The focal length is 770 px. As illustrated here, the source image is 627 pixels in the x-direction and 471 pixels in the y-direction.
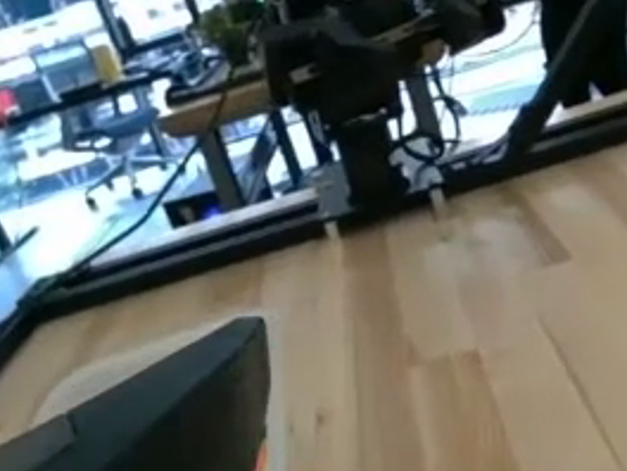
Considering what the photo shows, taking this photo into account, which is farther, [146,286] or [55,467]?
[146,286]

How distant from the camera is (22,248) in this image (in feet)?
14.08

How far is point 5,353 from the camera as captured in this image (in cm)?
75.6

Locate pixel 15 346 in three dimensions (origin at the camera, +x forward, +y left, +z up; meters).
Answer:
(0.776, 0.278, -0.104)

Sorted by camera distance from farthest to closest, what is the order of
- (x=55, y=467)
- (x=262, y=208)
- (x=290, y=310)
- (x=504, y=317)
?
(x=262, y=208)
(x=290, y=310)
(x=504, y=317)
(x=55, y=467)

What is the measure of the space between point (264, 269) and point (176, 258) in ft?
0.38

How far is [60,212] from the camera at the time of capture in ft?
15.09

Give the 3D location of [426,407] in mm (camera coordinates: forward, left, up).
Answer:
(446, -67, -100)

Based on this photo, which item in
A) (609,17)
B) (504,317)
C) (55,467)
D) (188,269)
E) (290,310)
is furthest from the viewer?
(188,269)

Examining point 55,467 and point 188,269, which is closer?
point 55,467

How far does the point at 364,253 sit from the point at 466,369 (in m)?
0.25

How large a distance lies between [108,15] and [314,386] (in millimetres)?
4143

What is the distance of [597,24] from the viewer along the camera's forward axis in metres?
0.71

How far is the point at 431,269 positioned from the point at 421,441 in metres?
0.22

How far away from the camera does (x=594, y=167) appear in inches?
27.80

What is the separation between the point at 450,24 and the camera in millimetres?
562

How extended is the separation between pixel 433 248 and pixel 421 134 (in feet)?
0.49

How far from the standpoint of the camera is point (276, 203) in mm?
901

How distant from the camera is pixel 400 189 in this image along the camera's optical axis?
0.77 meters

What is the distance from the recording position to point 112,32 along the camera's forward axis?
4323 millimetres

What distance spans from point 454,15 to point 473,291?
203 millimetres

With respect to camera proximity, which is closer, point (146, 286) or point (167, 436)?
point (167, 436)

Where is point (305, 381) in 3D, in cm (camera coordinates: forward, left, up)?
(52.2, 0.3, -9.7)
